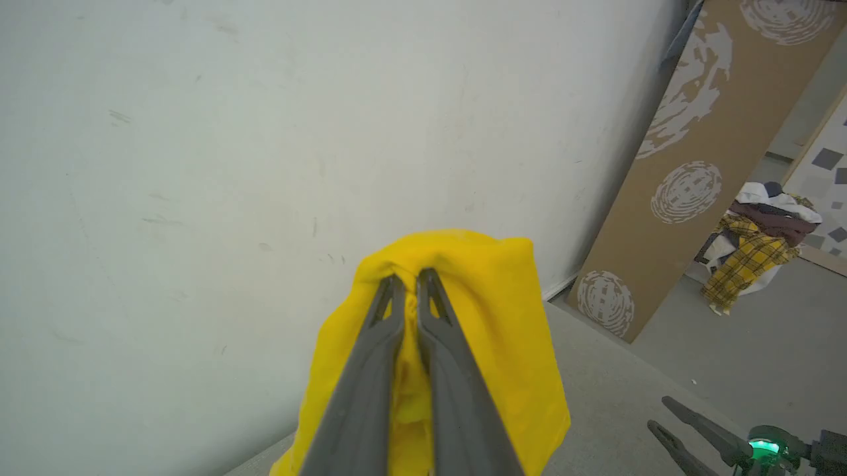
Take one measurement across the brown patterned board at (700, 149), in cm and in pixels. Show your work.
True size ≈ 22.5 cm
Opposite edges: (653, 120), (746, 179)
Size in the image = sqrt((746 - 653)^2 + (179 - 120)^2) = 110 px
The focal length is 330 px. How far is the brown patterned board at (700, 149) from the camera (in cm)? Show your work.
Distance = focal length * true size / size in the image = 330 * 22.5 / 110 = 67.5 cm
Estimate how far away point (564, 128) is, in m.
0.611
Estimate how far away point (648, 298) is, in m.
0.895
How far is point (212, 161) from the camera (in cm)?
28.5
